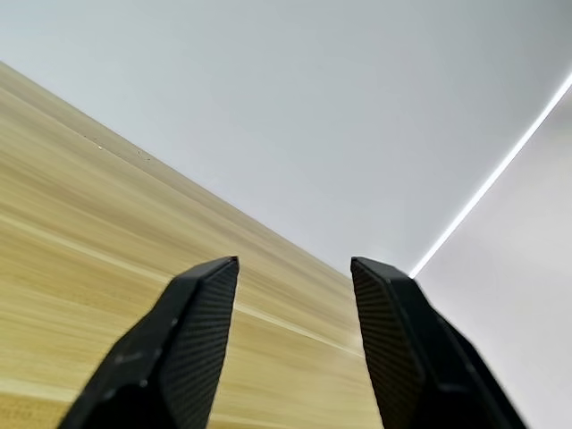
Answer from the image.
What's the camera-distance offset of pixel <315, 56> beyond pixel <64, 95>? [m] -> 0.087 metres.
What's the camera-distance offset of pixel <480, 290> beyond pixel <388, 68>? [m] -> 0.176 metres.
What's the camera-distance offset of pixel <109, 47> beyond pixel <205, 391>? [m] -> 0.395 metres.
Say the depth of pixel <454, 143>. [m] -> 0.781 metres.
